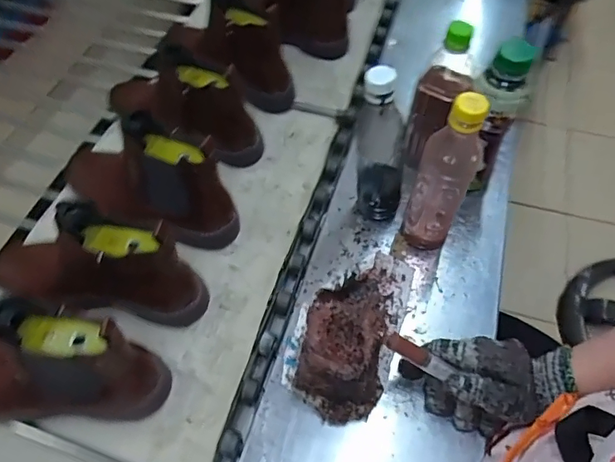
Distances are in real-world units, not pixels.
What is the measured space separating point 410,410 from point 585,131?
162.2cm

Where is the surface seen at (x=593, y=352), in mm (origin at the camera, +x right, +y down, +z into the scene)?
(256, 109, 420)

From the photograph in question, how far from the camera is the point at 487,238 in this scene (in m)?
0.607

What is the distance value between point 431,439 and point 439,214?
237mm

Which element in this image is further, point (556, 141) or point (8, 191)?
point (556, 141)

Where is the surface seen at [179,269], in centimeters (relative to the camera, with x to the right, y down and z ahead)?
(-13.8, 4.2, 50.7)

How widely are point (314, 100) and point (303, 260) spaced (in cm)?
30.7

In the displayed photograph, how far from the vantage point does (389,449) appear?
469mm

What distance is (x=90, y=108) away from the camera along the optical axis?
80.2 centimetres

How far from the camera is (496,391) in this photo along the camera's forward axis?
431 millimetres

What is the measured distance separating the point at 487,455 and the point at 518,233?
1236 mm

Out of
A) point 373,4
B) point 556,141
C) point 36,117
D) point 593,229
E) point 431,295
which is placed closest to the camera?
point 431,295

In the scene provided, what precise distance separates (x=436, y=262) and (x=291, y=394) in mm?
240

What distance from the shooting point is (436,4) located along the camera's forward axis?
1.449m

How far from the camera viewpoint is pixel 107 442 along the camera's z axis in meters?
0.506

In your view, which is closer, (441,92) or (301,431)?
(301,431)

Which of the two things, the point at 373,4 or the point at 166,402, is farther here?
the point at 373,4

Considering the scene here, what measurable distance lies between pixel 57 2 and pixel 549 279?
1.590m

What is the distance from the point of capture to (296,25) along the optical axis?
794 mm

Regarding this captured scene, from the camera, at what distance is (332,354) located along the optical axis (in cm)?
44.2

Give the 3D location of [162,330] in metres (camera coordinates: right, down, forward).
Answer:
(-0.175, 0.119, 0.563)

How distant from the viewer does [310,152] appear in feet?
2.371

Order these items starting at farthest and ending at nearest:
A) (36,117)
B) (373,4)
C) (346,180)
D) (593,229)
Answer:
(593,229), (373,4), (36,117), (346,180)
